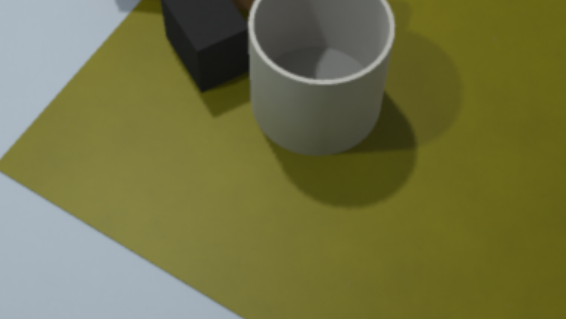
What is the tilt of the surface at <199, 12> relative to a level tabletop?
0°

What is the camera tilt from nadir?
29°

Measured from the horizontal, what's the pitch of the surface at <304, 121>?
90°

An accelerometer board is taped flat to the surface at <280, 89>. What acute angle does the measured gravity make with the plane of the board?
0°

